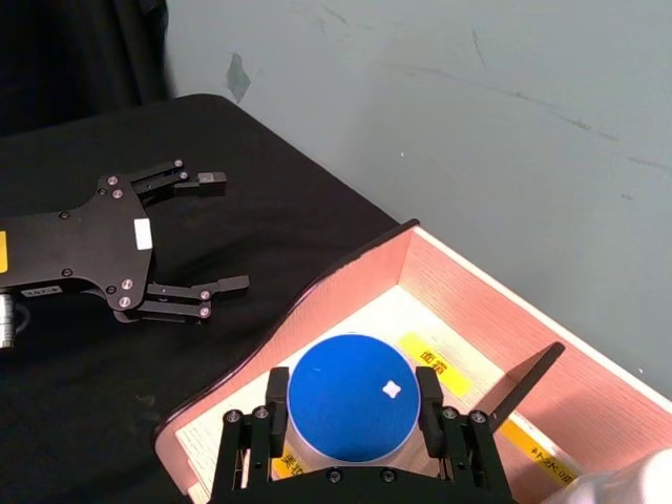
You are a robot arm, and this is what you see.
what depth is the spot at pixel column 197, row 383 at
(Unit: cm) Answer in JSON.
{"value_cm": 32.2}
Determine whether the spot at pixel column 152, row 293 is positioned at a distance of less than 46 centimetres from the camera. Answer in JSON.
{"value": true}
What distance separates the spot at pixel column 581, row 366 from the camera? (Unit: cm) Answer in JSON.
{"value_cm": 21.1}
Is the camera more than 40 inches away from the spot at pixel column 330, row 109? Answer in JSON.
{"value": false}
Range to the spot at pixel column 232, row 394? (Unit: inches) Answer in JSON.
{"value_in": 9.1}
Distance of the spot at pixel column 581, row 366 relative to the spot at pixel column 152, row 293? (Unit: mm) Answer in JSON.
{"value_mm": 233}
